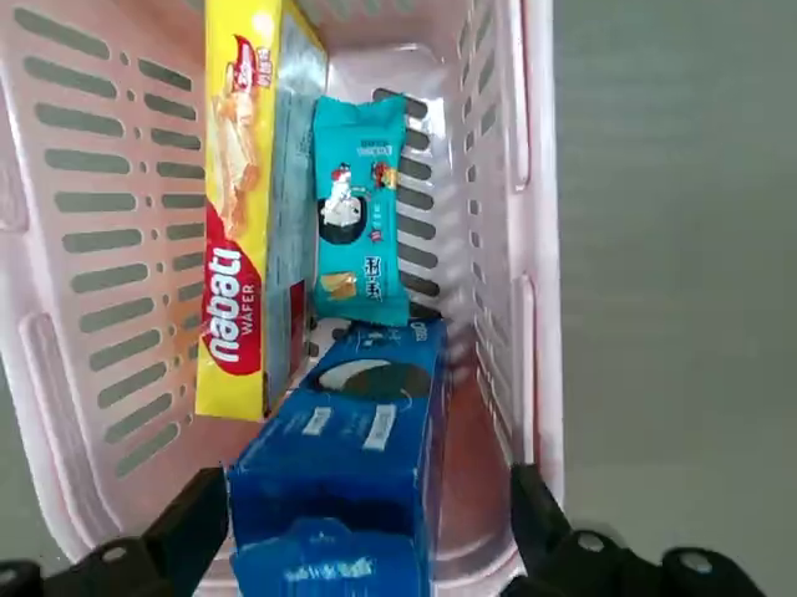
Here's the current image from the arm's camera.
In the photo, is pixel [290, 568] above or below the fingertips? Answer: Pixel [290, 568] appears below the fingertips in the photo.
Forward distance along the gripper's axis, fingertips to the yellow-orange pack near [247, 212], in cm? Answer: The yellow-orange pack near [247, 212] is 6.7 cm ahead.
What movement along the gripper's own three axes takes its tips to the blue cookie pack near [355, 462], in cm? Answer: The blue cookie pack near [355, 462] is 0.5 cm left, 0.7 cm up and 0.9 cm back.
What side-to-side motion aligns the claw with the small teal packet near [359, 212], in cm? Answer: My estimate is 1.5 cm left.
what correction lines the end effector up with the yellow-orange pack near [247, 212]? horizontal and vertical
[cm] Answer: Needs 5.9 cm left and 8.7 cm up to point at the yellow-orange pack near [247, 212].
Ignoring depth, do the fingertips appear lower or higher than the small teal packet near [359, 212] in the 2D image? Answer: In the 2D image, the fingertips appear lower than the small teal packet near [359, 212].
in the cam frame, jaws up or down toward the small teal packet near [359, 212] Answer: The answer is up.
